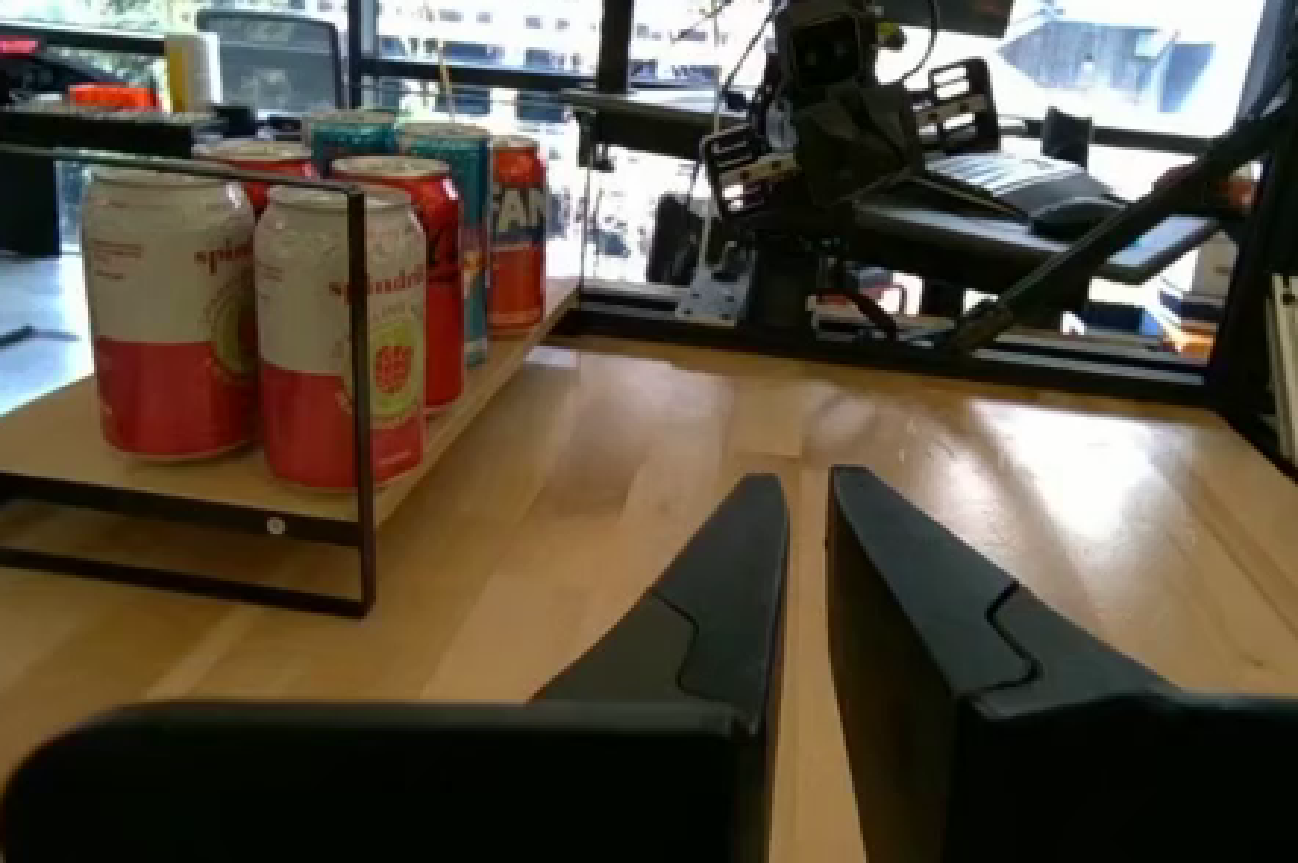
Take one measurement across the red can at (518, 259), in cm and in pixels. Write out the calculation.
Actual size ≈ 12.1 cm
Edge pixels: (516, 333), (522, 140)
Size in pixels = √((522 - 516)² + (333 - 140)²) = 193 px
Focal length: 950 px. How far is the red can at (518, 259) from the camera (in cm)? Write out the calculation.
Distance from the camera = focal length × actual size / size in pixels = 950 × 12.1 / 193 = 59.6 cm
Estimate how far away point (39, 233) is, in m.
2.978
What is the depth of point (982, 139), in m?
0.594
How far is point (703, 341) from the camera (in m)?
0.768
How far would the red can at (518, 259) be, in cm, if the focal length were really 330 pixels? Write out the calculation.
Distance from the camera = focal length × actual size / size in pixels = 330 × 12.1 / 193 = 20.7 cm
